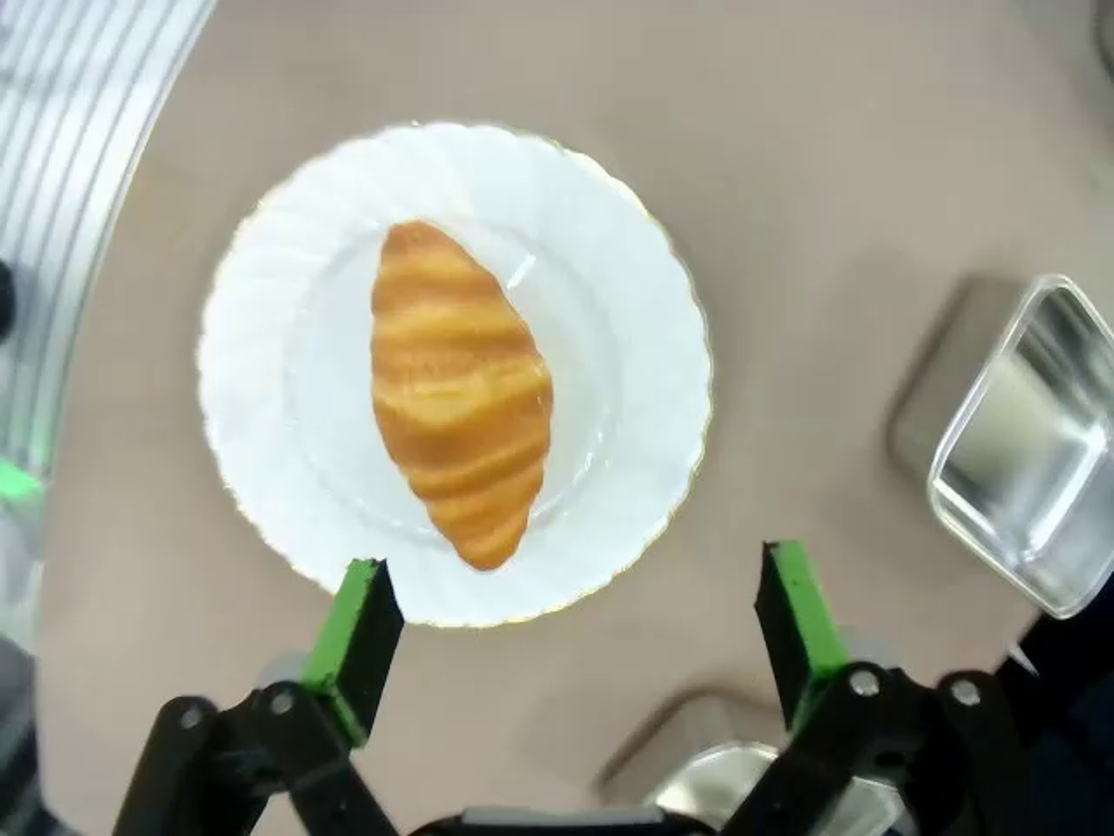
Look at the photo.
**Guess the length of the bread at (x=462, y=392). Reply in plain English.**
129 millimetres.

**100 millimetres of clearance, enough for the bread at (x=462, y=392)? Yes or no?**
yes

